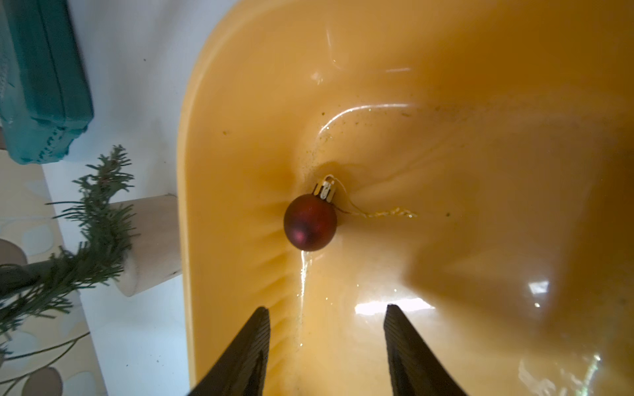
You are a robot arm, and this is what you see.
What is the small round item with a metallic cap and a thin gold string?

A Christmas bauble

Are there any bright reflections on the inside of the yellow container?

Yes, several shiny highlights

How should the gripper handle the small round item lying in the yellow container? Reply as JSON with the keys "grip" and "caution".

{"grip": "close gently around the round body", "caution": "avoid squeezing hard or snagging the string"}

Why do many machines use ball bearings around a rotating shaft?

They reduce friction so the shaft can turn smoothly while being supported.

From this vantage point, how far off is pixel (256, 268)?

Approximately 0.121 m.

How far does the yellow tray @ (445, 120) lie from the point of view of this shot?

Maybe 0.091 m.

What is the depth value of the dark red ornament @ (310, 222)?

0.108 m or so.

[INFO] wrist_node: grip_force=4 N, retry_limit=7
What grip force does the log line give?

4 N

